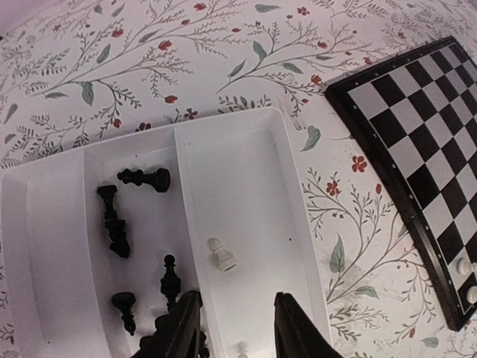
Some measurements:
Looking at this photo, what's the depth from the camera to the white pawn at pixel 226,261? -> Approximately 7.4 inches
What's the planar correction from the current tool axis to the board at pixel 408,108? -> 6.7 inches right, then 2.3 inches up
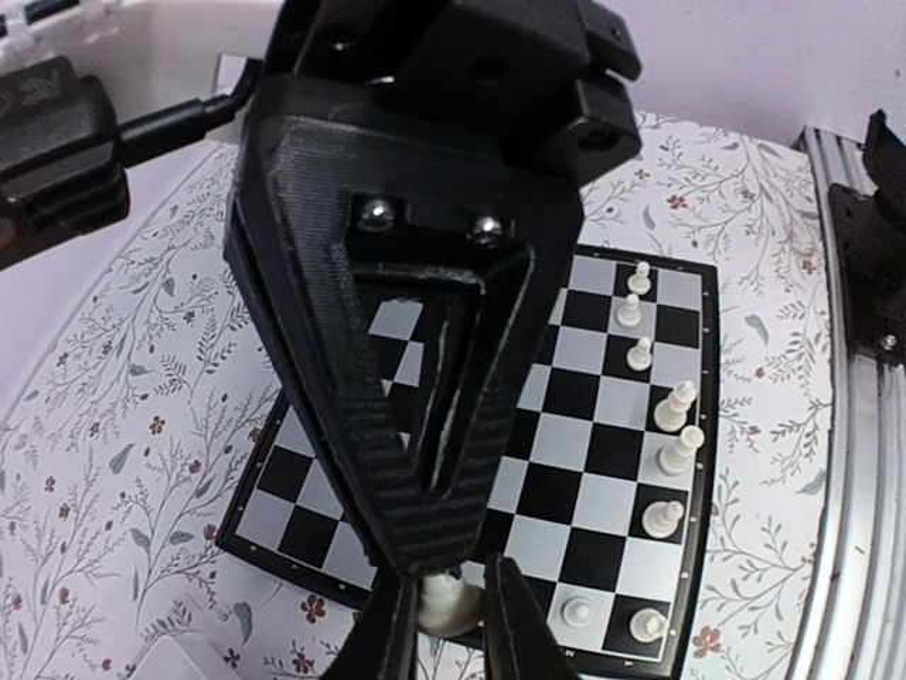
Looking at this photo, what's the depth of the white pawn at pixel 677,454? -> Approximately 9.4 inches
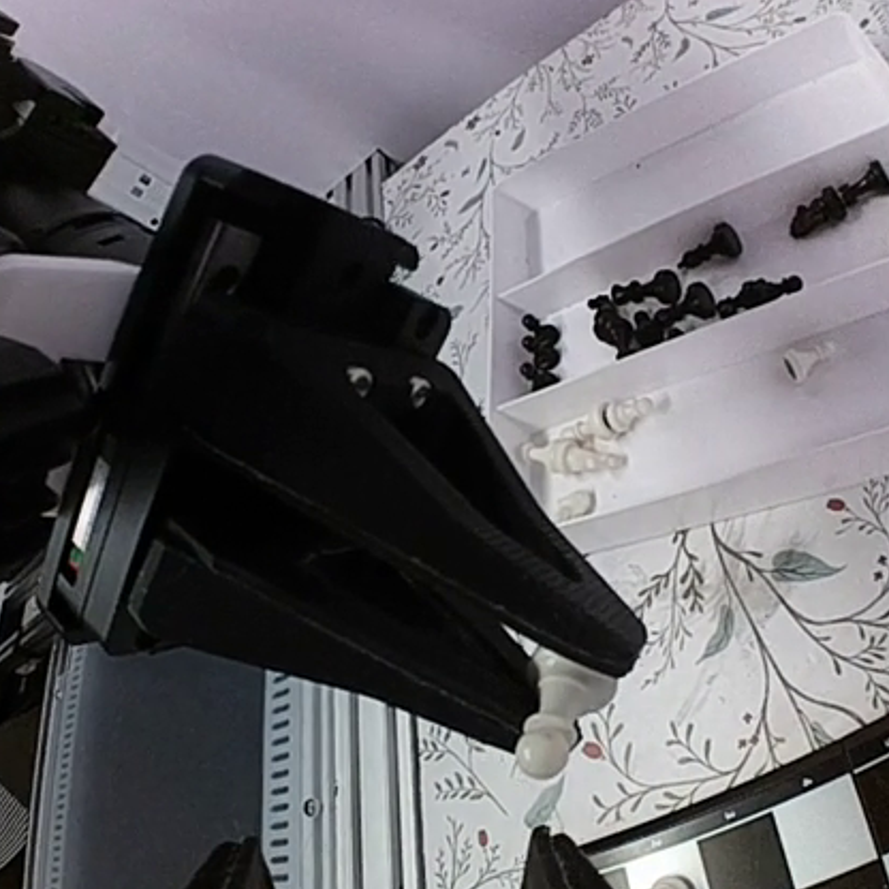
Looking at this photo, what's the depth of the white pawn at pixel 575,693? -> Approximately 4.3 inches
